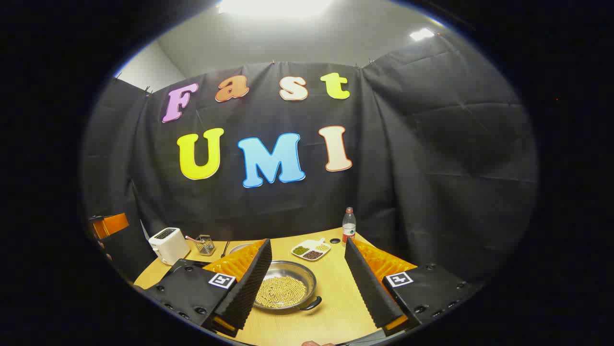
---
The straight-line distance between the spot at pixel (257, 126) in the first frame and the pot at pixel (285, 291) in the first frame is eighty-nine centimetres.
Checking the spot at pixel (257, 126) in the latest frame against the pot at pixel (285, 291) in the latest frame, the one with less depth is the pot at pixel (285, 291) in the latest frame.
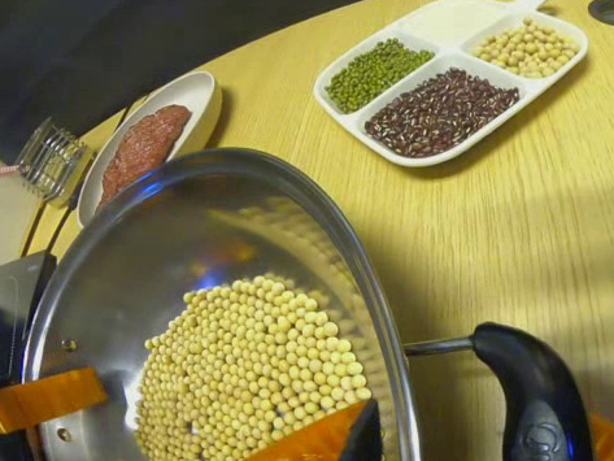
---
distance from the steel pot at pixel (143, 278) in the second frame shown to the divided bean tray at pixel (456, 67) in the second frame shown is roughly twenty-five centimetres
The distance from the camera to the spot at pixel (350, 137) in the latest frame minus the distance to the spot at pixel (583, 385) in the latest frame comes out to fifteen centimetres.
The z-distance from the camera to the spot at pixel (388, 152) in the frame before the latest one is eighty-seven centimetres.
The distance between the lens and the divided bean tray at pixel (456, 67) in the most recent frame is twenty-three centimetres.
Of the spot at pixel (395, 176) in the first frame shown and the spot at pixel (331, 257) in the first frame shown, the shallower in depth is the spot at pixel (331, 257) in the first frame shown.
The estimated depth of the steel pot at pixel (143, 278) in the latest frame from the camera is twenty-five centimetres.
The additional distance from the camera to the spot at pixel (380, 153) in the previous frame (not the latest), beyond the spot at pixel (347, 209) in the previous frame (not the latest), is twenty-three centimetres.
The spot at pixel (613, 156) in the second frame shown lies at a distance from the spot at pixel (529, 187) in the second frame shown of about five centimetres.
